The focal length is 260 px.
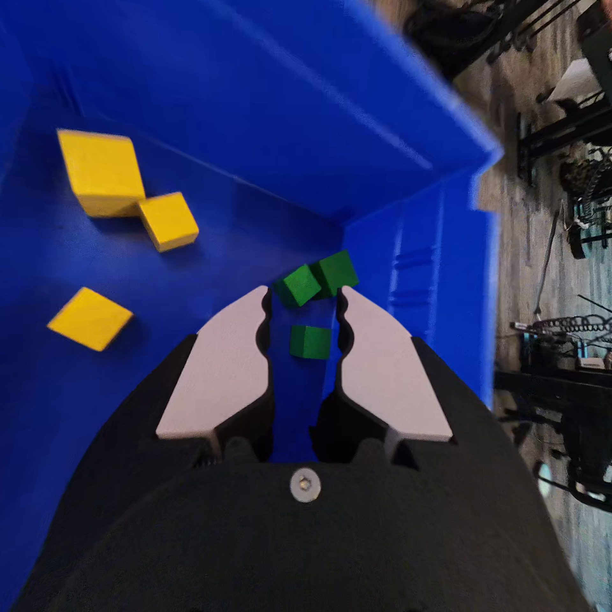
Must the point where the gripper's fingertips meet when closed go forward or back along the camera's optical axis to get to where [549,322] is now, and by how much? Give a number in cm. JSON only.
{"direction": "forward", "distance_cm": 123.0}

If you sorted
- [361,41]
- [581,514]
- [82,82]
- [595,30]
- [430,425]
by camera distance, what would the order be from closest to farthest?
[430,425]
[361,41]
[82,82]
[595,30]
[581,514]

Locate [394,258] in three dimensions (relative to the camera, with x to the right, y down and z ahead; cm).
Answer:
(5.5, -3.0, 16.0)

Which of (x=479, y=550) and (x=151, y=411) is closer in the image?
(x=479, y=550)

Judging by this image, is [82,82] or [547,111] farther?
[547,111]

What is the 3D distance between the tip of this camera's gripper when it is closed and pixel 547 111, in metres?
3.881

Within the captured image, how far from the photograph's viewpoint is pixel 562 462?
2.211 meters

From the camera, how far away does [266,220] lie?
172 mm

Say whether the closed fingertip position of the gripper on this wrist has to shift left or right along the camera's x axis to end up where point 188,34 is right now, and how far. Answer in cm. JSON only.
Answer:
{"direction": "left", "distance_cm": 4.2}

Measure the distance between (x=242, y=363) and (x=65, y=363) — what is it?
0.320ft

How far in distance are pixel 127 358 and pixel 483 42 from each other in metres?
2.229

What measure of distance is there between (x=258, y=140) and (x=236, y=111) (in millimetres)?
17

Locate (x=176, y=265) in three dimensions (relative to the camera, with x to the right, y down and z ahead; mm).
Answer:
(-72, -23, 143)

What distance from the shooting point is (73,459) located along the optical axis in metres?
0.117

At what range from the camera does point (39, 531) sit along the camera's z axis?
11.1 centimetres

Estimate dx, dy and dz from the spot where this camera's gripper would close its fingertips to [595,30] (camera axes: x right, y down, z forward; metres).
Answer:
(1.242, -1.174, 0.957)

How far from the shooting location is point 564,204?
263.3 centimetres

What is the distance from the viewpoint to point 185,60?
10.1 cm

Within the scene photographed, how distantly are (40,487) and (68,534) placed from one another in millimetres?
105

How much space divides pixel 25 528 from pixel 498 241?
7.875 ft

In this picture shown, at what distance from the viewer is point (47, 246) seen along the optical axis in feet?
0.384

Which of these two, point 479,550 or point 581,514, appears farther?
point 581,514

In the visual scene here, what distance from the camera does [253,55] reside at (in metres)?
0.097

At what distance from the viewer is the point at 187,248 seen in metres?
0.147

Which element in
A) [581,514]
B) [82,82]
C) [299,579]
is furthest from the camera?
[581,514]

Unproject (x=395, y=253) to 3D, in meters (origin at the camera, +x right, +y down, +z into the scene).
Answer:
(0.056, -0.033, 0.160)

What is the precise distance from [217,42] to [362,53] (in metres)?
0.053
